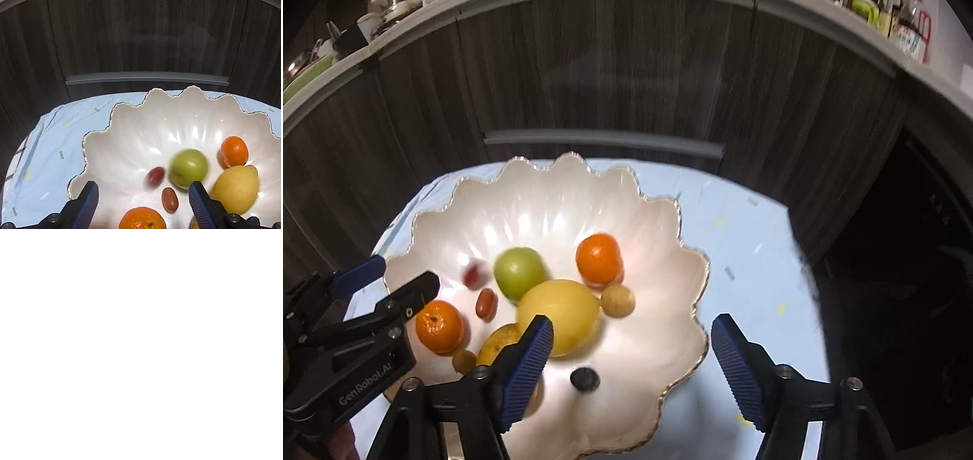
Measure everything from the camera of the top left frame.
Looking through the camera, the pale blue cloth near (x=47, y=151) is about 0.249 meters away.
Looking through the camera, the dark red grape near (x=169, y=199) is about 0.176 meters away.
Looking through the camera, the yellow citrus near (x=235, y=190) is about 0.148 meters away.
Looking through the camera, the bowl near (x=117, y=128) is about 0.220 meters away.
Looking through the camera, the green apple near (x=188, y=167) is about 0.185 meters away.
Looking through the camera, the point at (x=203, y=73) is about 0.555 meters away.
